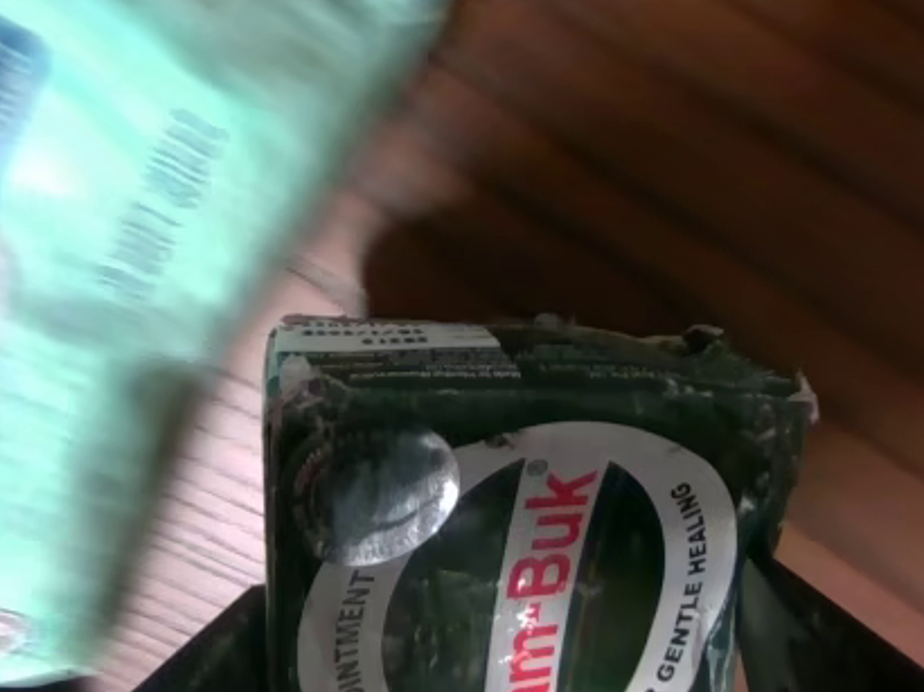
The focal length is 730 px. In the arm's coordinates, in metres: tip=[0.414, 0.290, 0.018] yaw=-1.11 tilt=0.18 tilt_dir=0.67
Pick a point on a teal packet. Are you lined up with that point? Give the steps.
Teal packet: pixel (73, 125)
Going straight down, the gripper lands at: (492, 635)
Offset right in the picture ≈ -0.040 m
Offset up in the picture ≈ 0.062 m
Picture right, in the arm's axes = (cos(yaw), sin(yaw)) = (cos(-1.11), sin(-1.11)) = (0.445, -0.896)
Picture up, in the arm's axes = (-sin(yaw), cos(yaw)) = (0.896, 0.445)
Move = offset right · picture right + offset up · picture up = -0.040 · (0.445, -0.896) + 0.062 · (0.896, 0.445) = (0.038, 0.063) m
New position = tip + move = (0.414, 0.290) + (0.038, 0.063) = (0.452, 0.353) m
Distance to move = √(0.038² + 0.063²) = 0.074 m
Lined up (within 0.02 m)? 0.074 ≥ 0.02, so no
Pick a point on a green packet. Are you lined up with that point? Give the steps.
Green packet: pixel (532, 478)
Going straight down, the gripper lands at: (492, 635)
Offset right in the picture ≈ 0.004 m
Offset up in the picture ≈ 0.027 m
Picture right, in the arm's axes = (cos(yaw), sin(yaw)) = (cos(-1.11), sin(-1.11)) = (0.445, -0.896)
Picture up, in the arm's axes = (-sin(yaw), cos(yaw)) = (0.896, 0.445)
Move = offset right · picture right + offset up · picture up = 0.004 · (0.445, -0.896) + 0.027 · (0.896, 0.445) = (0.026, 0.008) m
New position = tip + move = (0.414, 0.290) + (0.026, 0.008) = (0.440, 0.298) m
Distance to move = √(0.026² + 0.008²) = 0.027 m
Lined up (within 0.02 m)? 0.027 ≥ 0.02, so no
